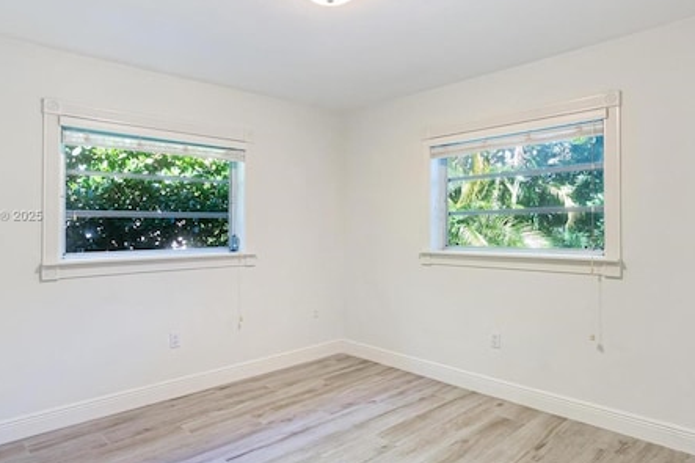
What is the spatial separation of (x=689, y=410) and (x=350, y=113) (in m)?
3.60

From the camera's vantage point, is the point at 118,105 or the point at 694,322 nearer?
the point at 694,322

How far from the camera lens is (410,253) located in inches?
161

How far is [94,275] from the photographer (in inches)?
122

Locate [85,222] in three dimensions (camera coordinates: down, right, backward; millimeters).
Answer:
(-72, -1882, -3171)

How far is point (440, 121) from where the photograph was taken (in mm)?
3803

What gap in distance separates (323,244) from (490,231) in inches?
65.7

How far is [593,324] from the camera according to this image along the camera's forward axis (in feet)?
9.72

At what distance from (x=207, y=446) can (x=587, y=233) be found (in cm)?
283

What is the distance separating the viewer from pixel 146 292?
11.0 feet

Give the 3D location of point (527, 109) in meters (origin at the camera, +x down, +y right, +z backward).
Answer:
(-0.90, 1.32, -3.24)

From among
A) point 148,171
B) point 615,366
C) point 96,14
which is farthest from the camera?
point 148,171

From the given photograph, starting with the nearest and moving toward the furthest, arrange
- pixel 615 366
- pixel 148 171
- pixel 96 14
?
pixel 96 14 → pixel 615 366 → pixel 148 171

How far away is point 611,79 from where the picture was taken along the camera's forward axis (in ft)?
9.35

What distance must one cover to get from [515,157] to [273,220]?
216 centimetres

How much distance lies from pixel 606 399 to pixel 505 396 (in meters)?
0.69

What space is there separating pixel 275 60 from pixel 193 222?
4.93 feet

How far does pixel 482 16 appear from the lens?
8.16 feet

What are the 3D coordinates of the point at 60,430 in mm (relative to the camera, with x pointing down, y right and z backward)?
(1280, -1853, -2895)

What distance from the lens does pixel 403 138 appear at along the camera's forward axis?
4102mm

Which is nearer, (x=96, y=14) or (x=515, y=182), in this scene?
(x=96, y=14)

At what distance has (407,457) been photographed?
2563 millimetres
